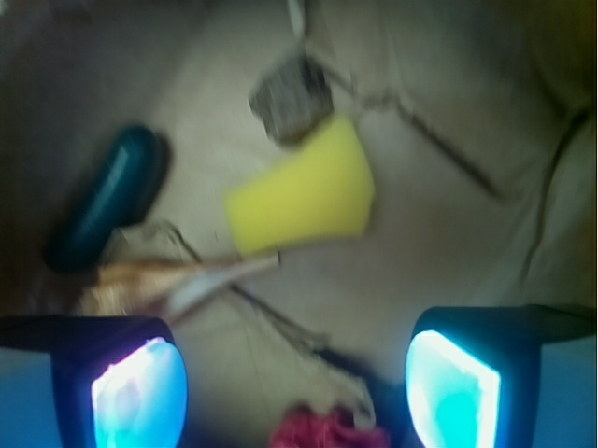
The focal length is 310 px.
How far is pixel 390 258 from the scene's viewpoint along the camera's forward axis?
137 millimetres

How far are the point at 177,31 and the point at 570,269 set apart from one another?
0.197m

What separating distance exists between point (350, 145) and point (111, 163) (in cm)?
9.6

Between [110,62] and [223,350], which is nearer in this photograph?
[110,62]

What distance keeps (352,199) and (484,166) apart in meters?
0.068

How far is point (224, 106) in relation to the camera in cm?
13.5

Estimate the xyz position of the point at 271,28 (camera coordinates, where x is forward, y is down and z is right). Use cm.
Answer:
(13.1, -8.8, -0.6)

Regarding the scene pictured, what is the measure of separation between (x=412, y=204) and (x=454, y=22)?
0.273 ft

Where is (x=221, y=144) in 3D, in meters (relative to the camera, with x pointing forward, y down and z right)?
(0.137, -0.037, -0.028)

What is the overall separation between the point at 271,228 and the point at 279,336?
0.173 ft

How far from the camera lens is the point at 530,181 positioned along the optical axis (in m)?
0.130

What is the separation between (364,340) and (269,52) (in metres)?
0.136

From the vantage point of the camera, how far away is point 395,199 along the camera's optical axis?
0.135 m

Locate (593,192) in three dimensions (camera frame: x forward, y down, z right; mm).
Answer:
(113, -15, 128)

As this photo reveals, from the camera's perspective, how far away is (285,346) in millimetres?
140

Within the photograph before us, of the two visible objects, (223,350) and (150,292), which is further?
(223,350)

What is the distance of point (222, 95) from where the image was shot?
0.135 metres

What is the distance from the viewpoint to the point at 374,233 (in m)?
0.136

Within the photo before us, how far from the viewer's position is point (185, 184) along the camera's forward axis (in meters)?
0.139

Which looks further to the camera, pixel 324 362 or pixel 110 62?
pixel 324 362

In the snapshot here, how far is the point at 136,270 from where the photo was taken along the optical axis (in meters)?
0.123
